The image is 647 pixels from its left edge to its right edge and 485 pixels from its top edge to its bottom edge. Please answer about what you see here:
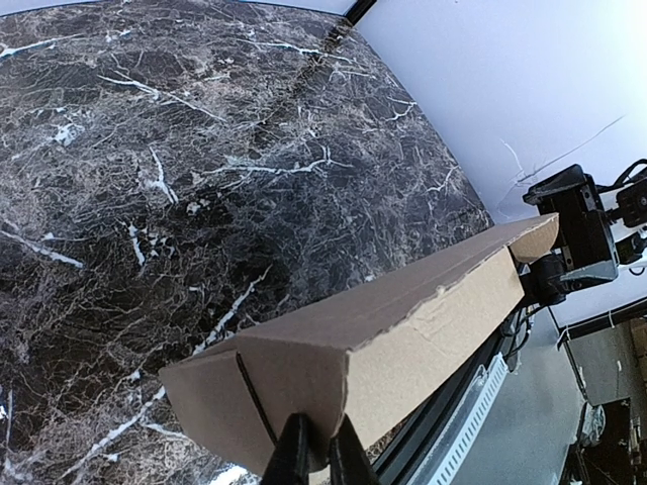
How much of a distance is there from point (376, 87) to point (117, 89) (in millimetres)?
504

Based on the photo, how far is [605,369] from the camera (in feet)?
9.531

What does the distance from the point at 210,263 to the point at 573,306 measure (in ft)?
2.824

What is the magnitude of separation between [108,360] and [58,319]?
5.3 centimetres

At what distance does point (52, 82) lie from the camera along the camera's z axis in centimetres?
27.7

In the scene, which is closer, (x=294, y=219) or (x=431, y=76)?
(x=294, y=219)

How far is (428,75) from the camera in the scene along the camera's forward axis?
0.756 metres

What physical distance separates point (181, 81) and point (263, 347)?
394 millimetres

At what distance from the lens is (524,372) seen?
1.846 ft

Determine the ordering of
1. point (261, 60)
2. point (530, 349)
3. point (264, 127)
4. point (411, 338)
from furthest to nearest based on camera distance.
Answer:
point (530, 349) > point (261, 60) > point (264, 127) > point (411, 338)

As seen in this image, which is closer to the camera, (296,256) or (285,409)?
(285,409)

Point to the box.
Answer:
[404, 323]

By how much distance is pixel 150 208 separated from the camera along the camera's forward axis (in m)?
0.302

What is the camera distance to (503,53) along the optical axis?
61.2 centimetres

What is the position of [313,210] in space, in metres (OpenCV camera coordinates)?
(-0.001, -0.040, 0.417)

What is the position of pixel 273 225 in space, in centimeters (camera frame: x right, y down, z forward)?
(-4.5, -2.0, 37.5)

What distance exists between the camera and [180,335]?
274 mm

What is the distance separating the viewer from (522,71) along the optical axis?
0.602 meters
